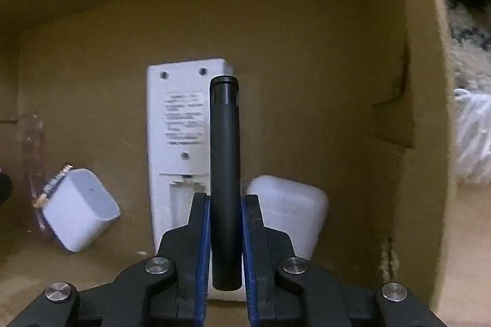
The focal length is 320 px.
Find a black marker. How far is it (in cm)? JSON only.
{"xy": [224, 173], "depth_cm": 11.8}
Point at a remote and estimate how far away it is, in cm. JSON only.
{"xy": [176, 126], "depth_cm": 16.8}
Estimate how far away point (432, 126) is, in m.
0.07
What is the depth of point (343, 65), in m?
0.16
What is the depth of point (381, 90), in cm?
13.8
